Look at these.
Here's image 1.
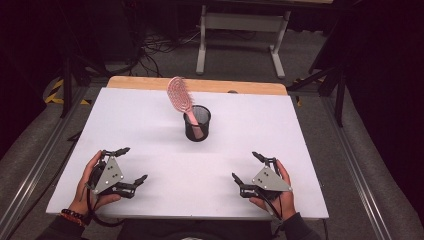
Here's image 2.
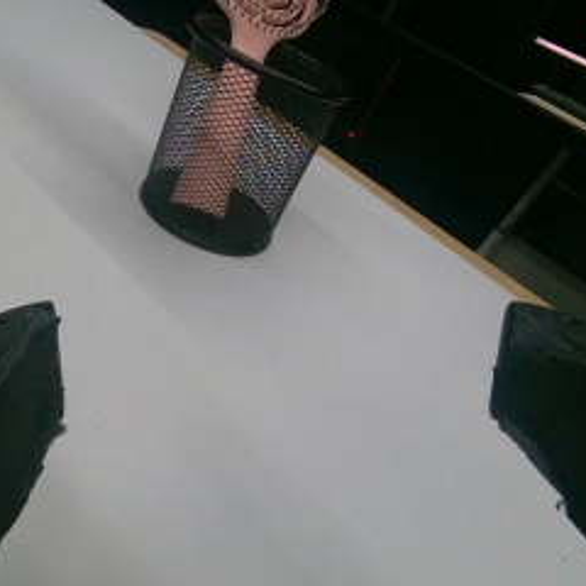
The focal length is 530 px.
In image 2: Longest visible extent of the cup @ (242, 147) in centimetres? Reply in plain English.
The object referred to as the cup @ (242, 147) is roughly 11.9 centimetres long.
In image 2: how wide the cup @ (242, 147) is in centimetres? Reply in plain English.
From the image, the width of the cup @ (242, 147) is estimated at 7.6 centimetres.
